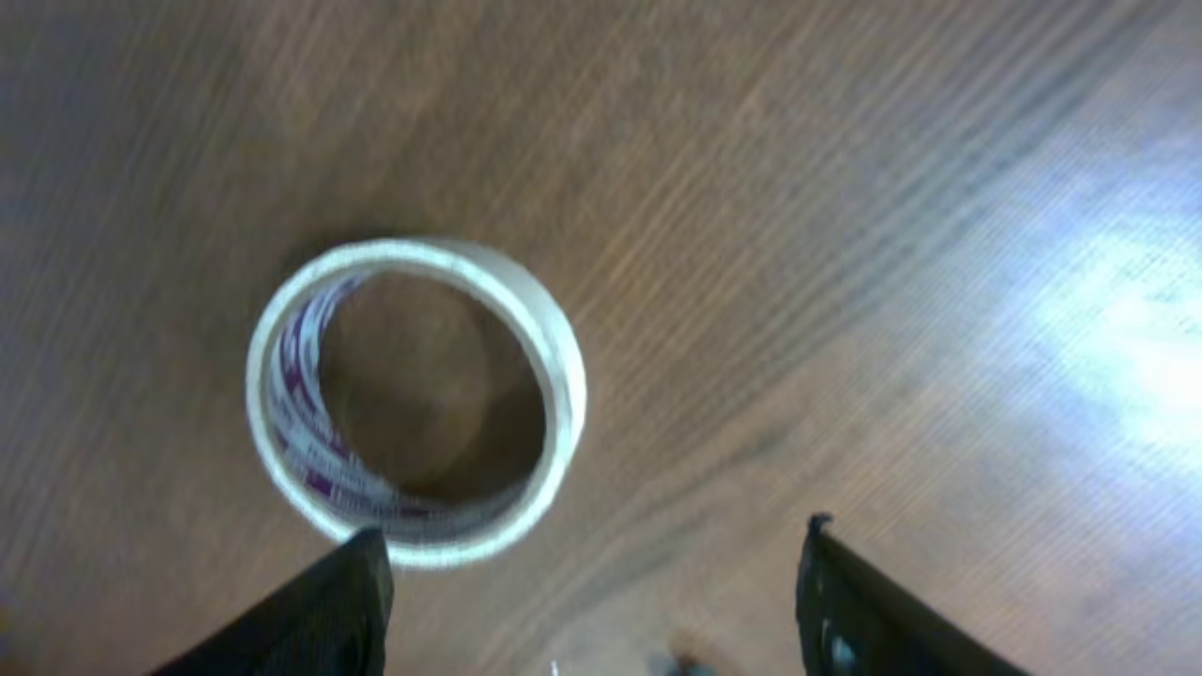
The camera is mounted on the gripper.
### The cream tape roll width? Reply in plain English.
Width-wise, the cream tape roll comes in at 9.4 cm.

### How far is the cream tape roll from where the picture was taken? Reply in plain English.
The depth of the cream tape roll is 17.4 cm.

